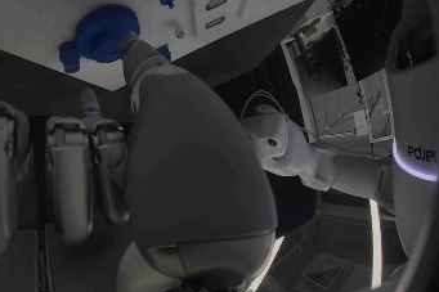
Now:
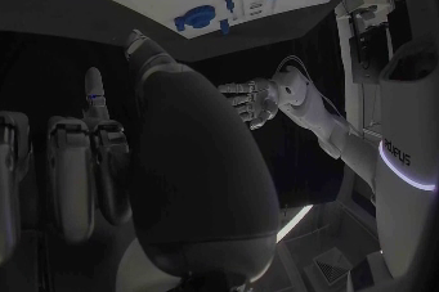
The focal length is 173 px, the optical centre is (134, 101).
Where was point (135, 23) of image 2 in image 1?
out of view
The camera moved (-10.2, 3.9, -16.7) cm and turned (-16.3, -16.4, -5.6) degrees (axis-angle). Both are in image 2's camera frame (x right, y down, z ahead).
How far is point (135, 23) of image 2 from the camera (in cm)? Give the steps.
In image 1: out of view, so can't triangulate
Depth: about 33.2 cm
